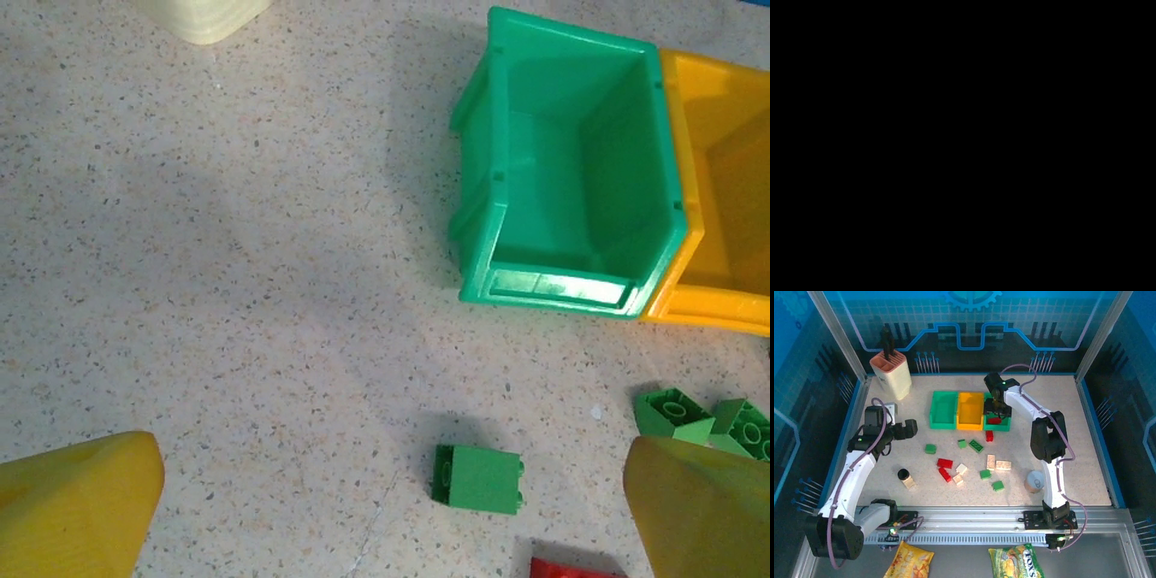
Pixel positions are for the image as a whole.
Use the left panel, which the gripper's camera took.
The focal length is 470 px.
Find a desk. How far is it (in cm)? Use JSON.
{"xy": [241, 301], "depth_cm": 28.5}
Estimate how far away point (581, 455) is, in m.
0.296
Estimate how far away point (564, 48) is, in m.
0.309
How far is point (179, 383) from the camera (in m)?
0.264
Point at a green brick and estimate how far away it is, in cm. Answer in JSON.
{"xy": [478, 479], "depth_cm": 24.8}
